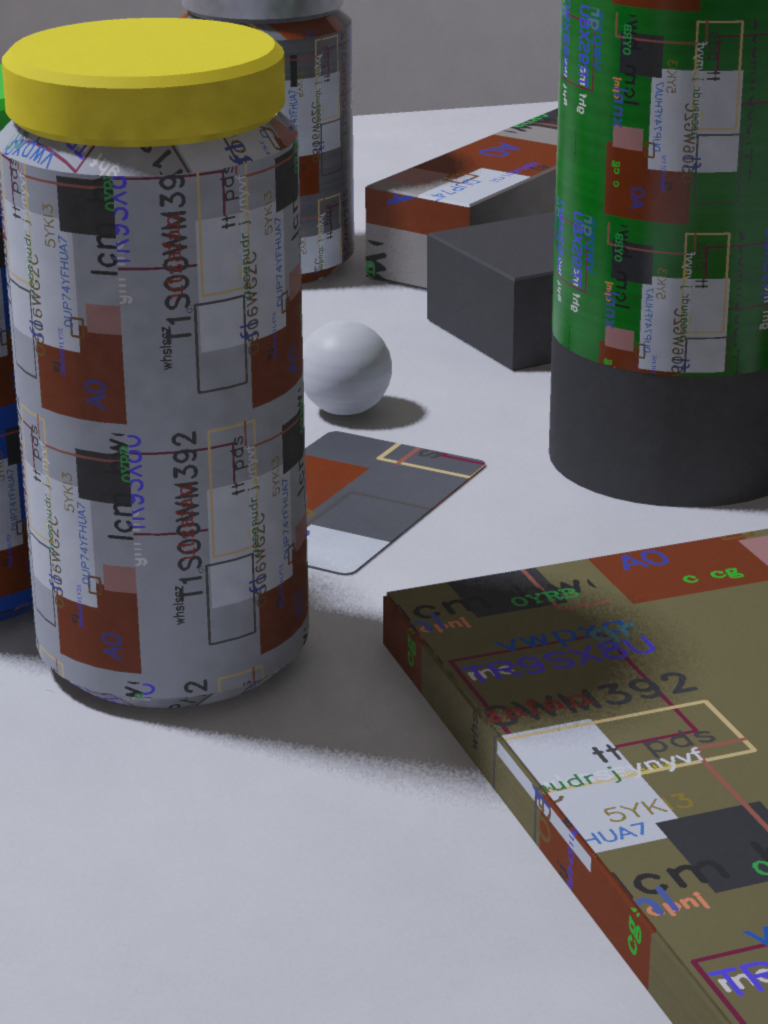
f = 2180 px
[request] At what distance from the camera does the card at x=371, y=495 appear?
A. 1.136 meters
B. 2.047 meters
C. 0.350 meters
D. 0.630 meters
[reply] D
[request] What is the Euclidean distance between the jar at x=158, y=354 and the card at x=371, y=495?
A. 0.163 meters
B. 0.468 meters
C. 0.276 meters
D. 0.096 meters
[reply] A
[request] Could you estimate how far the jar at x=158, y=354 is from the camera?
A. 0.720 meters
B. 0.477 meters
C. 1.086 meters
D. 1.639 meters
[reply] B
[request] Would you say the spot at x=268, y=474 is behind the ball at x=346, y=367, depth-wise, from the camera's view?
A. Yes
B. No
[reply] B
[request] How do the spot at x=276, y=509 and the spot at x=683, y=334 compare, which is closer to the camera?
A. the spot at x=683, y=334
B. the spot at x=276, y=509
[reply] B
[request] Guess how far the spot at x=551, y=812 is from the lens.
A. 0.236 meters
B. 0.064 meters
C. 0.455 meters
D. 0.123 meters
[reply] C
[request] camera to the spot at x=154, y=651 distance pls
A. 0.507 meters
B. 0.256 meters
[reply] A
